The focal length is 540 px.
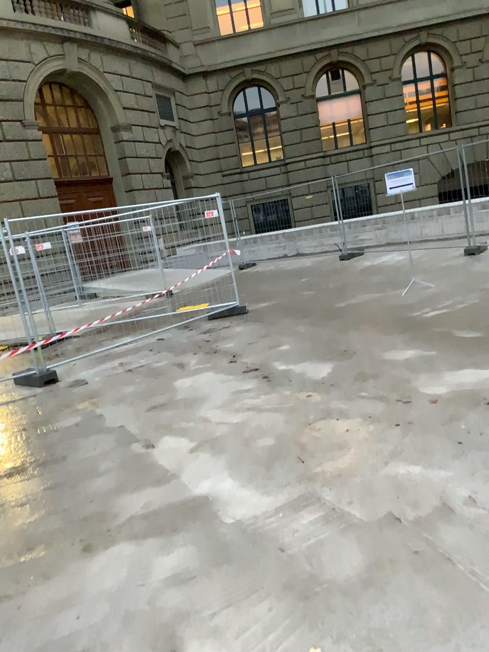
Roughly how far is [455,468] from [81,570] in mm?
1912

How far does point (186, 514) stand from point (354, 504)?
2.87ft

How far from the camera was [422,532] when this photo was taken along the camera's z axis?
2332mm

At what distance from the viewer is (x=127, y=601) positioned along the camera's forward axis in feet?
7.29

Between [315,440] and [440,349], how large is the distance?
80.7 inches

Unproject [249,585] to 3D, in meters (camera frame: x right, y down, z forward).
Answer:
(0.03, 1.08, 2.19)

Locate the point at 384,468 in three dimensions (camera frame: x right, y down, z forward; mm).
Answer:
(774, 821, 2961)

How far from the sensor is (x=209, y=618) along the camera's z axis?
2.04 meters

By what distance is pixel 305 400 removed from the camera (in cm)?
429

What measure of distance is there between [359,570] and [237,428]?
73.4 inches

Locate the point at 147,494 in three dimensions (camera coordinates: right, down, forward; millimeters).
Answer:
(-557, 1021, 3148)

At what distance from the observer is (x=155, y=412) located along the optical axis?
15.0 feet

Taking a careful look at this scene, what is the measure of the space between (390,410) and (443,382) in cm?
59

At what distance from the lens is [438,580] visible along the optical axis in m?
2.03

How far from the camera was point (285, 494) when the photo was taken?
2875 mm

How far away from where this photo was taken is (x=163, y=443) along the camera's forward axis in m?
3.88

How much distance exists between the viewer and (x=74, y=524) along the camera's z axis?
2.95 metres
